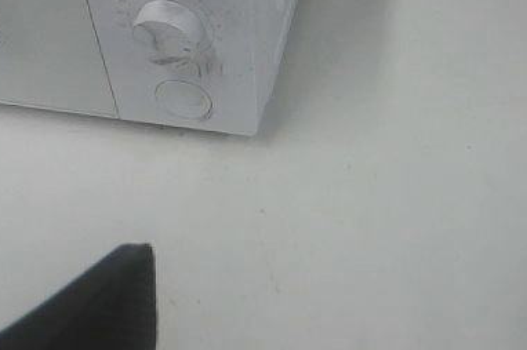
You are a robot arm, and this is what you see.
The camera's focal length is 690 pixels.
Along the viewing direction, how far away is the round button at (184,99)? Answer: Approx. 17.2 inches.
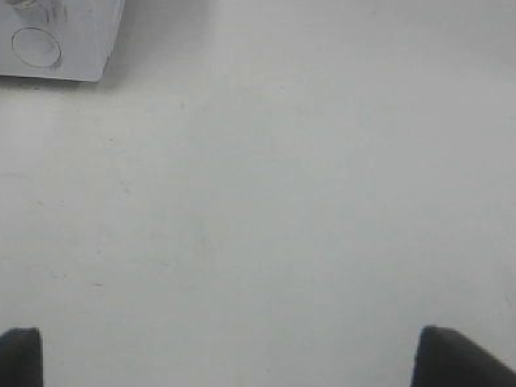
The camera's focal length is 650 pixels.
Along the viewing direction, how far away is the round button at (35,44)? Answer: Approx. 19.3 inches.
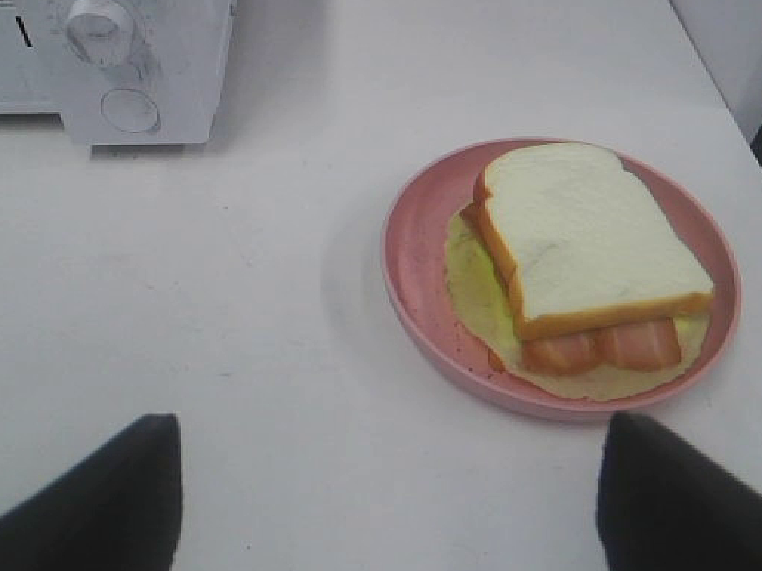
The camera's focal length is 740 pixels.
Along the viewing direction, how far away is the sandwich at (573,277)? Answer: Approx. 15.6 inches.
